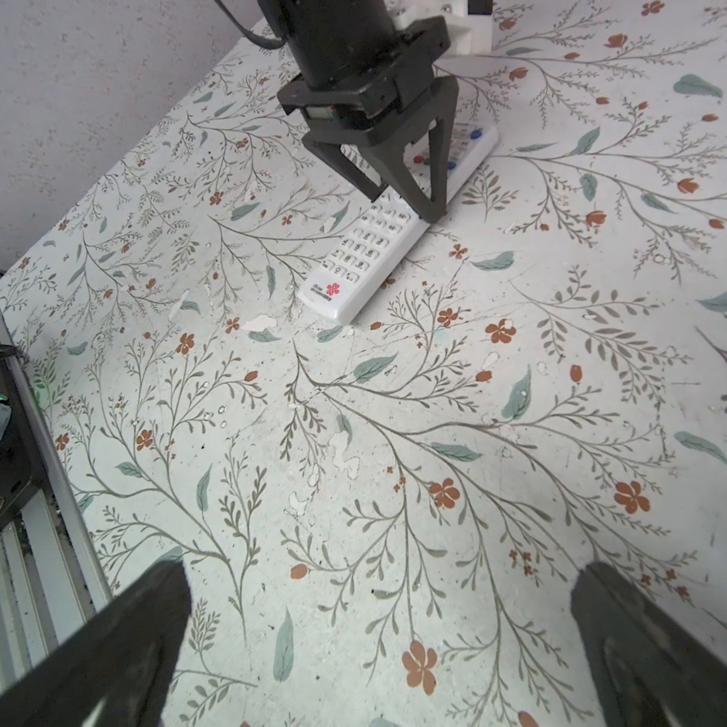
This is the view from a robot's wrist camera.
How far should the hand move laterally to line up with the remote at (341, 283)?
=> left by 2.6cm
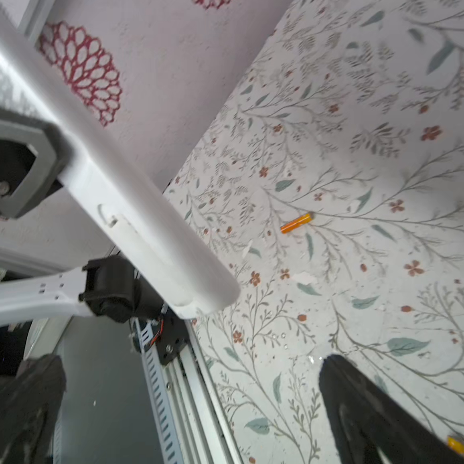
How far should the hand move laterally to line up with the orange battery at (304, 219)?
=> right by 14.7cm
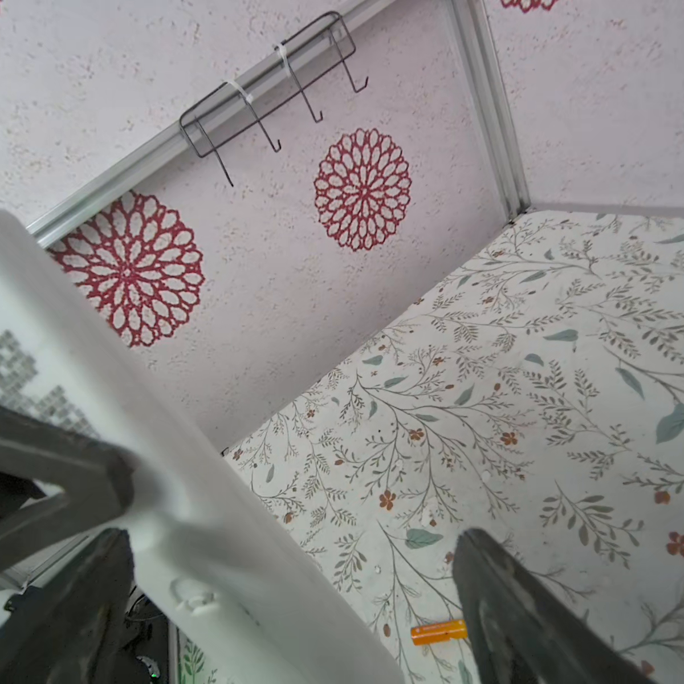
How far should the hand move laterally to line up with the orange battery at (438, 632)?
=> right by 10.4cm
